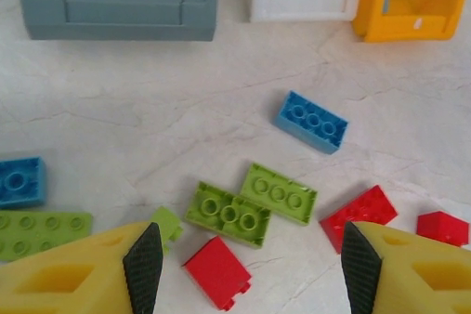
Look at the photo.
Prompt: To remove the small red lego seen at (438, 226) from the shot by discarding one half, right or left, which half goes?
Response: right

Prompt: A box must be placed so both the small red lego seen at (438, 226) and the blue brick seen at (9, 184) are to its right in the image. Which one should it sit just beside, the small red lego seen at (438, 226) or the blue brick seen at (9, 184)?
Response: the blue brick

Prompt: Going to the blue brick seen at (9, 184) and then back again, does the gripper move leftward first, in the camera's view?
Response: yes

